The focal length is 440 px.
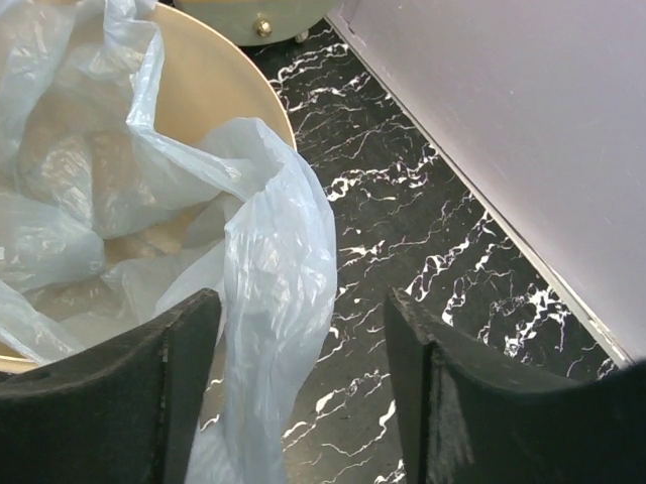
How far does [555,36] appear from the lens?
485 millimetres

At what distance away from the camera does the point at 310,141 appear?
0.587m

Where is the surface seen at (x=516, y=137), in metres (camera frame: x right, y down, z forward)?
(0.256, -0.138, 0.579)

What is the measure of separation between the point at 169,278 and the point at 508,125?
0.474 metres

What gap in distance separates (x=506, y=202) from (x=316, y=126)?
29.5 cm

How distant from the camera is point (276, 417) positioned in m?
0.132

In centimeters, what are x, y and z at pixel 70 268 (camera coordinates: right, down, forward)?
(-19.5, 2.1, 33.5)

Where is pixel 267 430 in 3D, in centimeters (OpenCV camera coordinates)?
(-1.6, 5.6, 12.9)

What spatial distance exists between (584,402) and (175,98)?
332mm

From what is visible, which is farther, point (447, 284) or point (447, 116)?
point (447, 116)

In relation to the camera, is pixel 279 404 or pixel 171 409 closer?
pixel 171 409

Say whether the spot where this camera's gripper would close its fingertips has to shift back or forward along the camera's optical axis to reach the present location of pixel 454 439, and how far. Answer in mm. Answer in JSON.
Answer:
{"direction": "back", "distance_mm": 79}

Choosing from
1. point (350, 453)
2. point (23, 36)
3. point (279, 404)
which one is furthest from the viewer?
point (350, 453)

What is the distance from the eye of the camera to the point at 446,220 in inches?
23.84

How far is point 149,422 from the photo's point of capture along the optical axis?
85mm

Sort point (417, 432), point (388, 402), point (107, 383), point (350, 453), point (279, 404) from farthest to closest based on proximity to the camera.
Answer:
point (388, 402), point (350, 453), point (279, 404), point (417, 432), point (107, 383)

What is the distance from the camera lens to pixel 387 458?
460 millimetres

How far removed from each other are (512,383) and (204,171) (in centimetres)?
19.9

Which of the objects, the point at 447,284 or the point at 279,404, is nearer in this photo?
the point at 279,404

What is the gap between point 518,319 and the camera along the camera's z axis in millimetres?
579

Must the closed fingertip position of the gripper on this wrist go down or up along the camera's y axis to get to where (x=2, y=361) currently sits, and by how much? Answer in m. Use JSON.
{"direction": "down", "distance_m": 0.034}

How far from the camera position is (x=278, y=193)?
0.161 m

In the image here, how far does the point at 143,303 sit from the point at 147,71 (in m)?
0.171

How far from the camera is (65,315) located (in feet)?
1.123

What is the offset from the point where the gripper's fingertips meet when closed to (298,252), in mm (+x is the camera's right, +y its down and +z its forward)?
(0, -16, 1)

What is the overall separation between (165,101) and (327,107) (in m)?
0.333

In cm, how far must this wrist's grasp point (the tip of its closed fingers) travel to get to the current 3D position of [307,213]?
3.2
